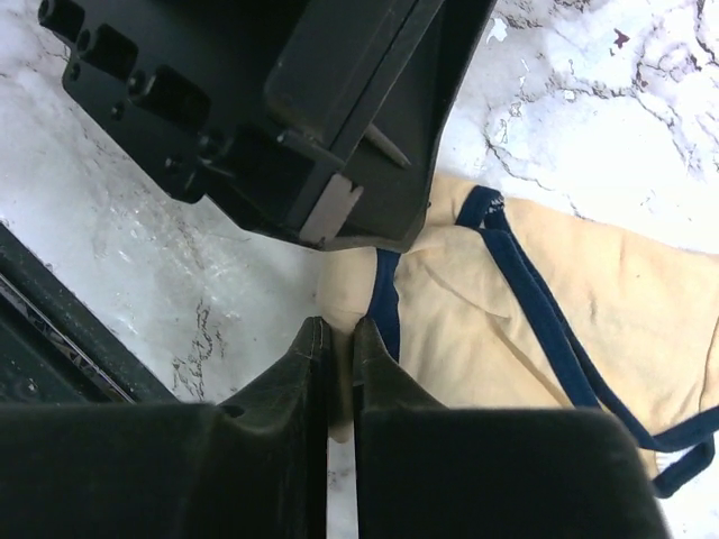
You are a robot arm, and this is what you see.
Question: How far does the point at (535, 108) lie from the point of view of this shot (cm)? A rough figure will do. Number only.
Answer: 16

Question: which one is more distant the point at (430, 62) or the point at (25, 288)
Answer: point at (25, 288)

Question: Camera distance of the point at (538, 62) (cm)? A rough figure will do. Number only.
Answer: 16

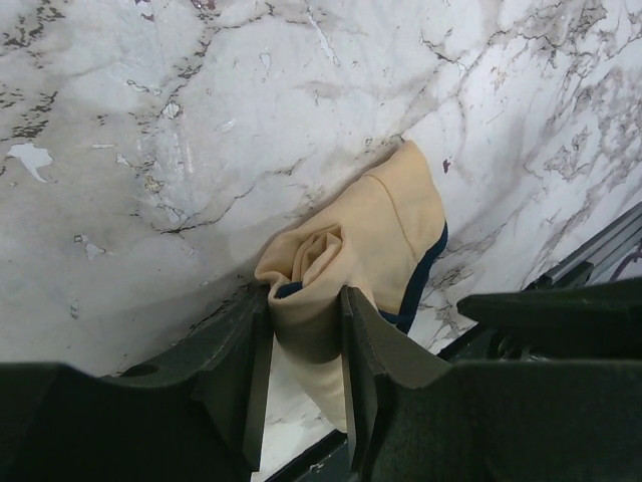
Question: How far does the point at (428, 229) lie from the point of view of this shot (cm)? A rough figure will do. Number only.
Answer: 18

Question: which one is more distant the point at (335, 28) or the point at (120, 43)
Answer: point at (335, 28)

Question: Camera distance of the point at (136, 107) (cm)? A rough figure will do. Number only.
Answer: 10

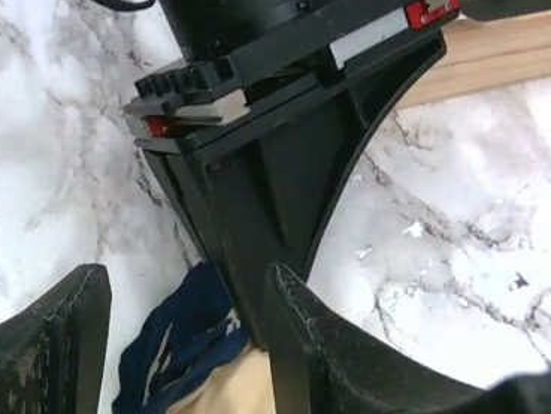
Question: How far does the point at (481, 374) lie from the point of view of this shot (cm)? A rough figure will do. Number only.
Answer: 23

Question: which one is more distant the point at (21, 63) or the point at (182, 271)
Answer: point at (21, 63)

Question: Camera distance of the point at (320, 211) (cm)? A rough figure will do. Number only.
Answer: 20

